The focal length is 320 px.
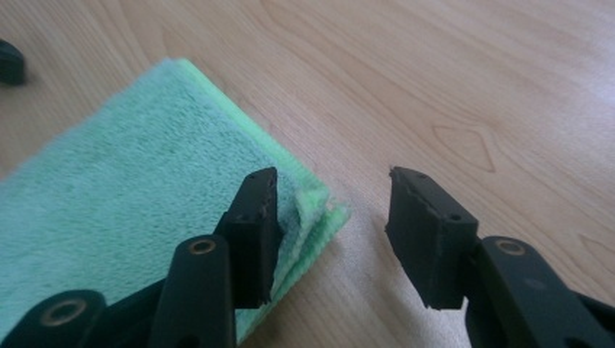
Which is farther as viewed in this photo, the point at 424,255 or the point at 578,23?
the point at 578,23

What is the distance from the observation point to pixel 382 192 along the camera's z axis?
13.1 cm

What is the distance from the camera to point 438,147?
0.138m

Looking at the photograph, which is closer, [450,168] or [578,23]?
[450,168]

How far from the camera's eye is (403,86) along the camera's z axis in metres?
0.152

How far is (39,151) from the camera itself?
147mm

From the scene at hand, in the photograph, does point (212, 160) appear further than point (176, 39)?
No

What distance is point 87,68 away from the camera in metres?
0.170

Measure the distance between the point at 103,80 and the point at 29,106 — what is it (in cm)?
3.9

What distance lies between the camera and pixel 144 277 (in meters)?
0.098

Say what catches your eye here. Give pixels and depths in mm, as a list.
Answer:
- towel (319, 210): 98 mm

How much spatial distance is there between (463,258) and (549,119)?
0.109 m

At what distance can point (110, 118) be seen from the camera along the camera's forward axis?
0.480 feet

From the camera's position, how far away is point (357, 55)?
0.529ft

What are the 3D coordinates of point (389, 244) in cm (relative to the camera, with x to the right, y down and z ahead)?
(3.2, 2.7, 12.2)

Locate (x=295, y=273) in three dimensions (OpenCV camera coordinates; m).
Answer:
(-0.004, 0.034, 0.107)

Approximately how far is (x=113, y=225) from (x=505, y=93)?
6.85 inches

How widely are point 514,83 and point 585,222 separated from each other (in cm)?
6.8
